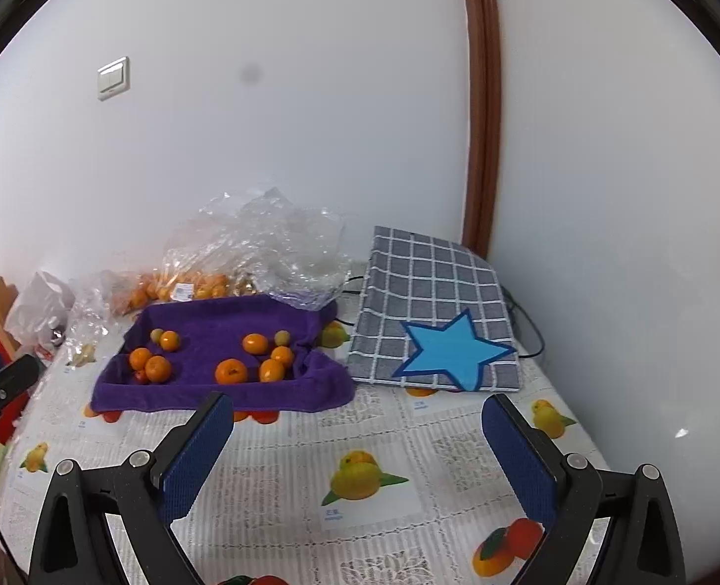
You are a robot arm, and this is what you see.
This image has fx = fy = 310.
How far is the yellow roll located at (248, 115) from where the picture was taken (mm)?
No yellow roll visible.
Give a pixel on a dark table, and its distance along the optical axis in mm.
Not visible.
Locate a greenish fruit and estimate the distance from the camera (mm).
(281, 337), 434 mm
Range to the spot at pixel (257, 308) (mm)?
Approx. 501 mm.
